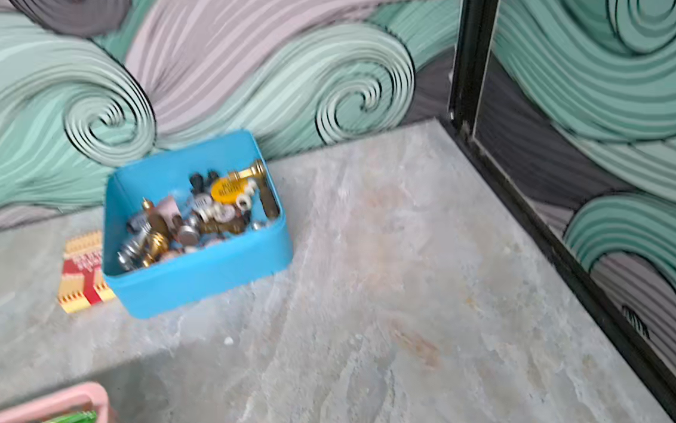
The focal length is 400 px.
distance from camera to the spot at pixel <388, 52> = 59.0 centimeters.
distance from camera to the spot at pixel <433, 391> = 32.3 centimeters.
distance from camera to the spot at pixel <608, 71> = 40.7 centimeters.
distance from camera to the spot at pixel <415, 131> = 56.1 centimeters.
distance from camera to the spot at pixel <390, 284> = 39.7 centimeters.
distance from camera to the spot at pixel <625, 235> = 41.6 centimeters.
